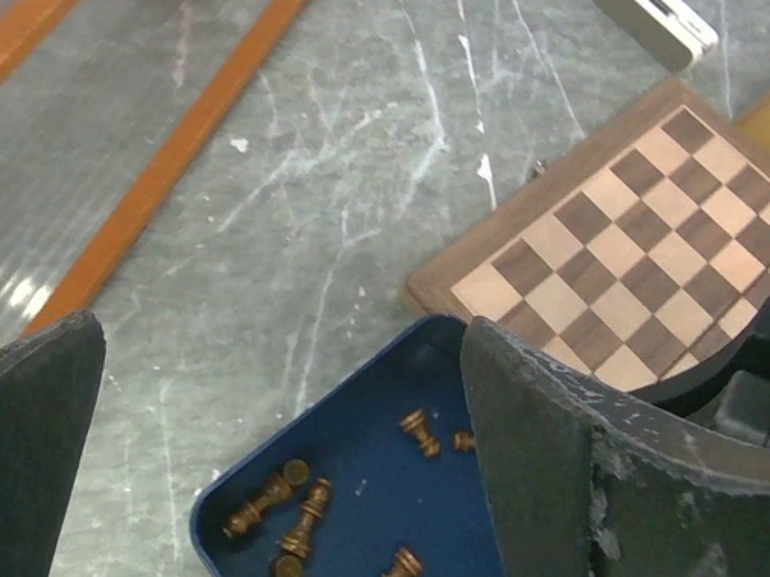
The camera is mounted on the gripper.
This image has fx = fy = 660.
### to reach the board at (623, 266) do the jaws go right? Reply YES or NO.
YES.

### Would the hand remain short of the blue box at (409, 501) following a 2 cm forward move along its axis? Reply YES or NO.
YES.

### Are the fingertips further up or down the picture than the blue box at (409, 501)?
Up.

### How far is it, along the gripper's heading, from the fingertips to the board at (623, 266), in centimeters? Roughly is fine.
18 cm.

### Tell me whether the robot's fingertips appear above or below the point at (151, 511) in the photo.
Above.

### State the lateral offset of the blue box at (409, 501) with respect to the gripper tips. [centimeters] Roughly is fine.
Right 6 cm.

